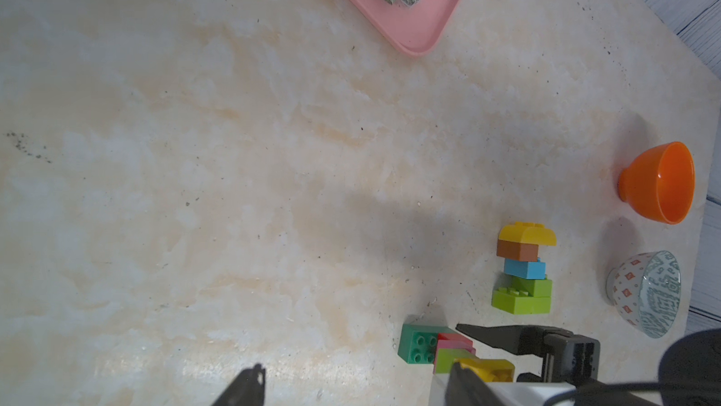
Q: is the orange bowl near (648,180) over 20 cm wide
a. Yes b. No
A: b
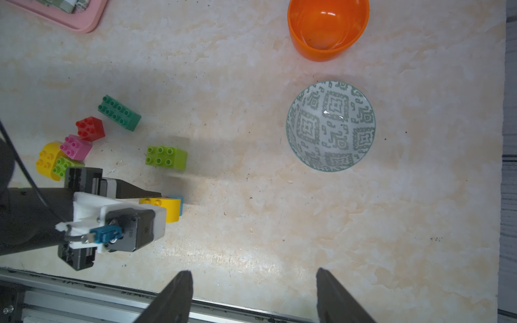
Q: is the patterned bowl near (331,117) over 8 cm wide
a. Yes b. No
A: a
